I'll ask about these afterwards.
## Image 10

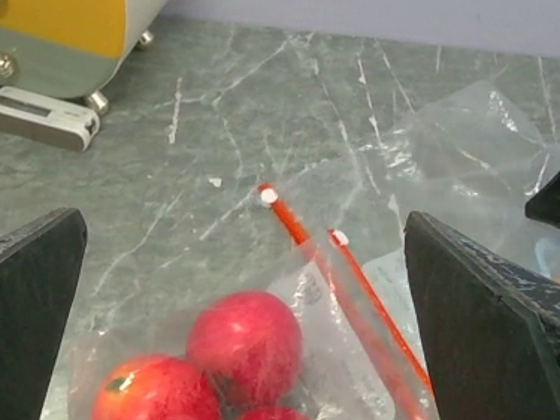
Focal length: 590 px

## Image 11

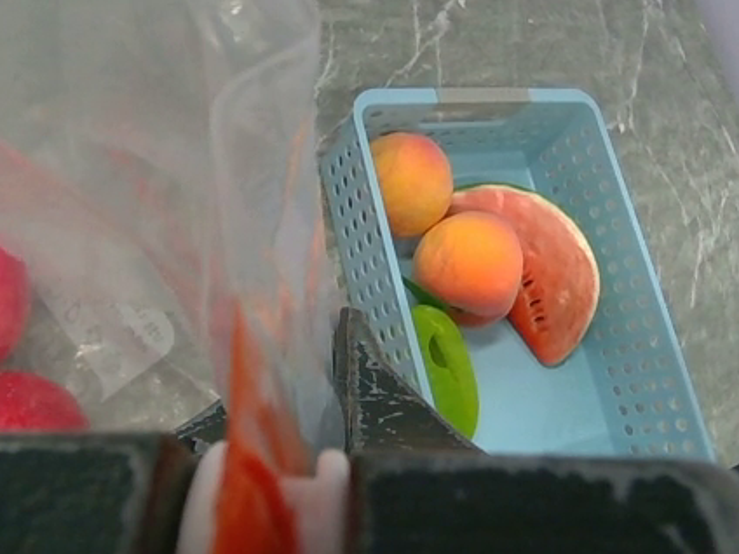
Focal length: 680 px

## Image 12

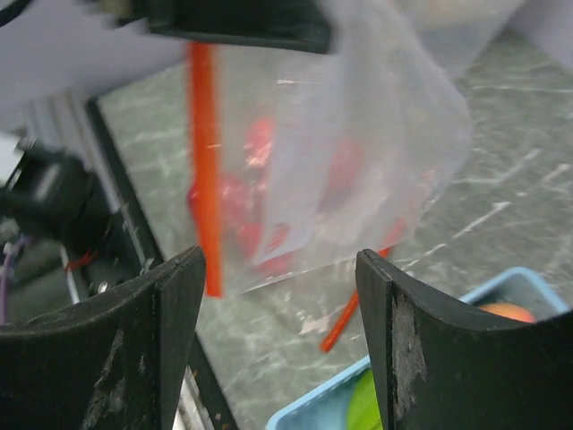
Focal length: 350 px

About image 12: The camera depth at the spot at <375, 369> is 11.7 centimeters.
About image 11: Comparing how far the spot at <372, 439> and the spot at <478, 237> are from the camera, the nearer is the spot at <372, 439>.
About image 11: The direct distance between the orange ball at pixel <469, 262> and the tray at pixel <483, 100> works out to 11.4 centimeters.
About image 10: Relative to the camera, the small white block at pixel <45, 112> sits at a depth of 54.6 centimeters.
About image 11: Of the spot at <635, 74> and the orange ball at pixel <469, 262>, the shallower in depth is the orange ball at pixel <469, 262>.
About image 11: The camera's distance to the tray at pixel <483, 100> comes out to 45.8 centimeters.
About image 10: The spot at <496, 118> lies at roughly 70.4 centimeters from the camera.
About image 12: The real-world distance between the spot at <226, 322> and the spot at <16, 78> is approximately 51.1 centimeters.
